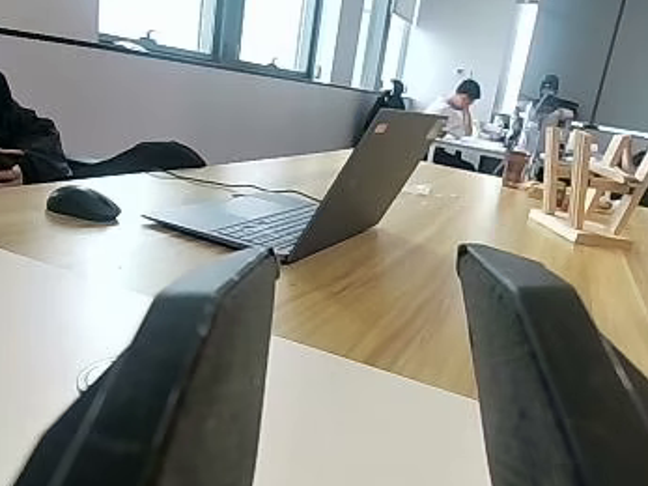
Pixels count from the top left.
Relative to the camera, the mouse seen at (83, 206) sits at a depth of 0.72 m.
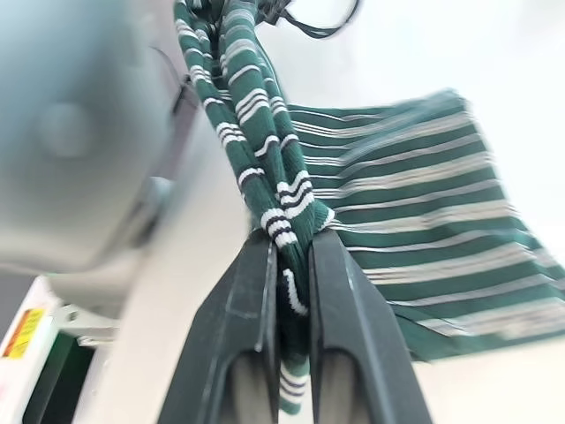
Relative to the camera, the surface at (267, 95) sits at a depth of 0.10 m.
